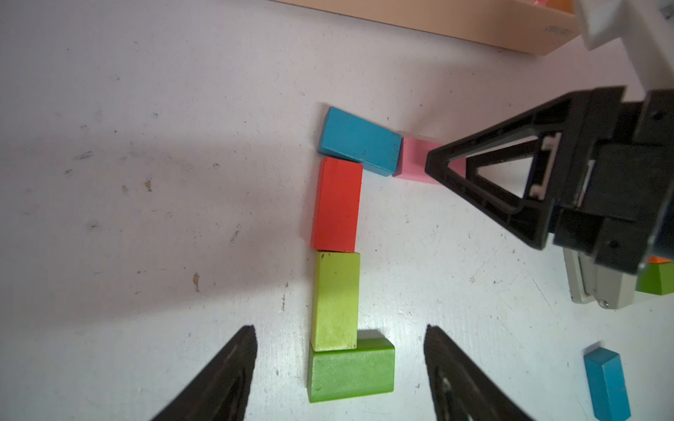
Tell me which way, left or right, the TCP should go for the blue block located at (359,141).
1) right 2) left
1)
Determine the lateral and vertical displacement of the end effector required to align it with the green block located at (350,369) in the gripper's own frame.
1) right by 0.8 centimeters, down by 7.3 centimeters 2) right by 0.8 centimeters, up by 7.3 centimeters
1)
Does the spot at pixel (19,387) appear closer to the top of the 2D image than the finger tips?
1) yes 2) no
2)
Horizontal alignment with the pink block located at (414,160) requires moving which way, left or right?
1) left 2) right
2)
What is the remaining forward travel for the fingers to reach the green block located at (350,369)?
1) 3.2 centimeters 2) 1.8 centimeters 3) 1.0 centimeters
1)
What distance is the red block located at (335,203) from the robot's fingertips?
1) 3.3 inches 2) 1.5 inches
1)
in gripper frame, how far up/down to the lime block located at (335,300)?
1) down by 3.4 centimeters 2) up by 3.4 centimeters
1)
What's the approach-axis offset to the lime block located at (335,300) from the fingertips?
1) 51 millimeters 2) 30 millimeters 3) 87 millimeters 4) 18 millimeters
1)
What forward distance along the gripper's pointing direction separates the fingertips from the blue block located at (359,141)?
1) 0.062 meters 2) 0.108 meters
2)
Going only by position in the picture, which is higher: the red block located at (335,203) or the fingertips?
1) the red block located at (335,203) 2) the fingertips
1)
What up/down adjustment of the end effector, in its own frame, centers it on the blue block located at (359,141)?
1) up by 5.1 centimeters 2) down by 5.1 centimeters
1)
